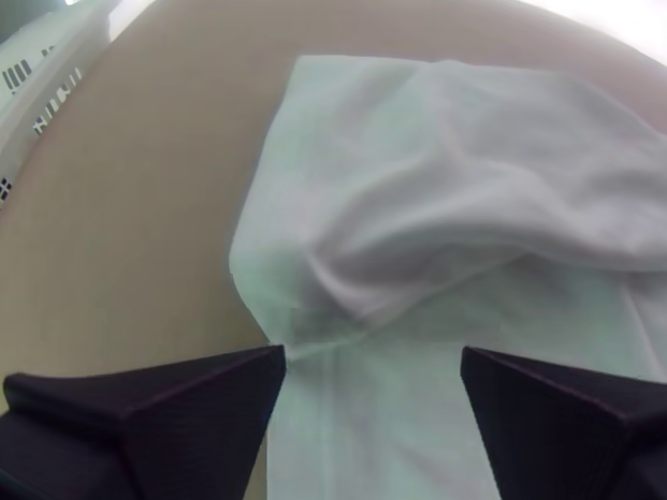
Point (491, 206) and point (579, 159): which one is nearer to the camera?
Point (491, 206).

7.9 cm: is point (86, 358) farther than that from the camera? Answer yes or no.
Yes.

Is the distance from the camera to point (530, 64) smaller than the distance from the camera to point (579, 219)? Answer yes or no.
No.

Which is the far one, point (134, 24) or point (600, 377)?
Point (134, 24).

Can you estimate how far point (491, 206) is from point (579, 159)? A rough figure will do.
About 8 cm.

